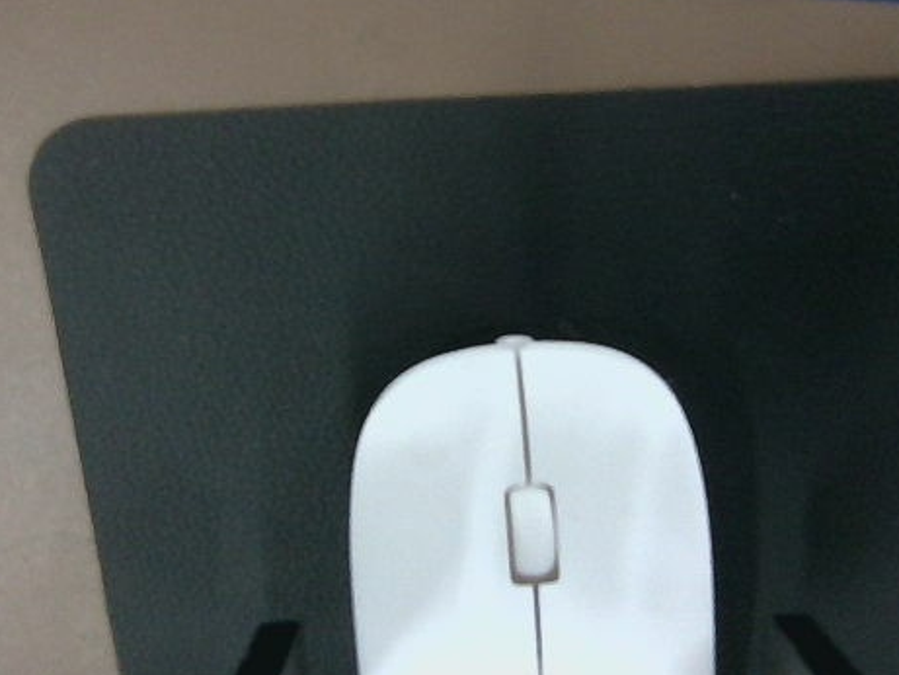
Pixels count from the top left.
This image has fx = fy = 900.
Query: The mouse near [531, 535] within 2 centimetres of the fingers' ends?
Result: Nope.
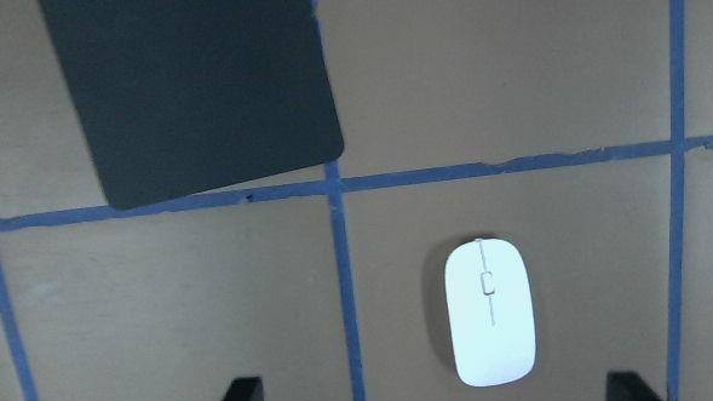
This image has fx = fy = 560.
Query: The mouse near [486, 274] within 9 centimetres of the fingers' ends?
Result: Nope.
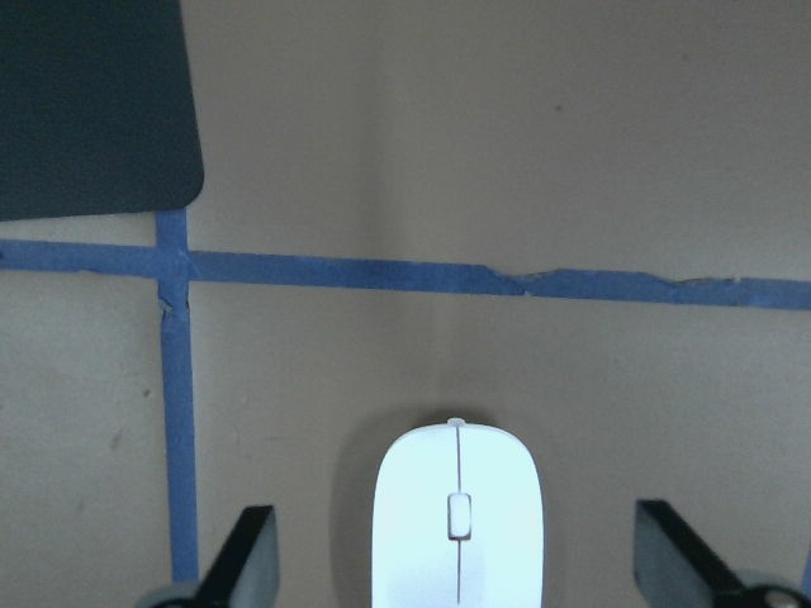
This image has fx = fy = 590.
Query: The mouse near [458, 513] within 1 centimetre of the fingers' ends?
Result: Nope.
